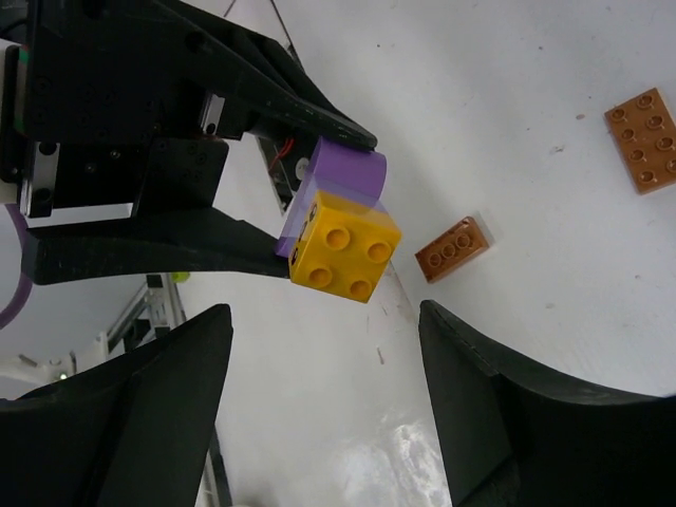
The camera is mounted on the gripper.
Input: Would the gripper's straight-line trajectory pass more than 2 inches from the yellow brick seen at column 349, row 240?
Output: no
Input: Direction check: does moving the long brown lego seen at column 463, row 242 to the yellow brick seen at column 349, row 240 mean going left or right in the image?
Output: left
Input: To be at the long brown lego seen at column 463, row 242, must the yellow brick seen at column 349, row 240 go farther from the camera or closer to it?
Output: farther
